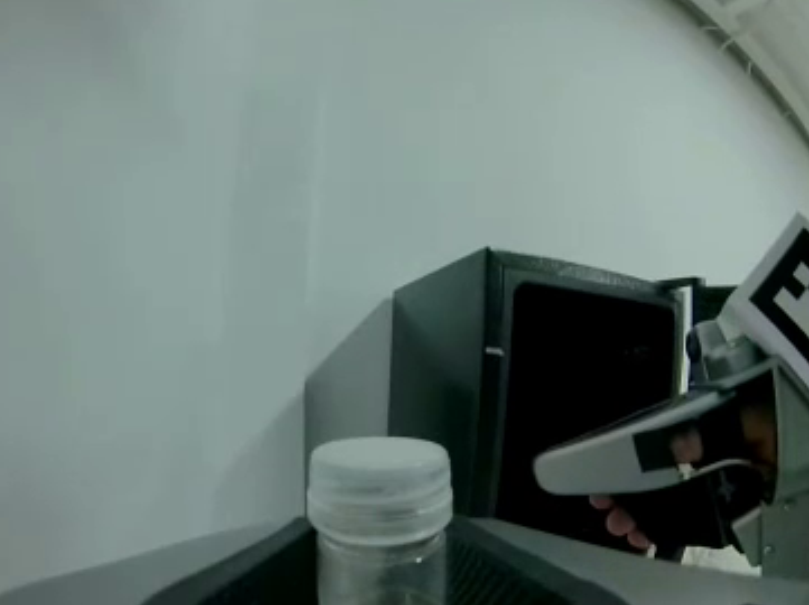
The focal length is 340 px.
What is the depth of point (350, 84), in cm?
61.7
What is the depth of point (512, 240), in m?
0.724
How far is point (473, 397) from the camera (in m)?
0.351
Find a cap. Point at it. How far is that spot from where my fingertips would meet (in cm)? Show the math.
Where the fingertips would meet: pixel (395, 509), depth ≈ 11.0 cm
Cap: pixel (375, 489), depth ≈ 7.9 cm
Ahead = object depth - fingertip depth = 7.9 - 11.0 = -3.1 cm
Right of the fingertips ≈ -0.7 cm
Down from the fingertips ≈ -2.0 cm
Total distance = sqrt(ahead^2 + right^2 + down^2) = sqrt((-3.1)^2 + (-0.7)^2 + (-2.0)^2) = 3.8 cm
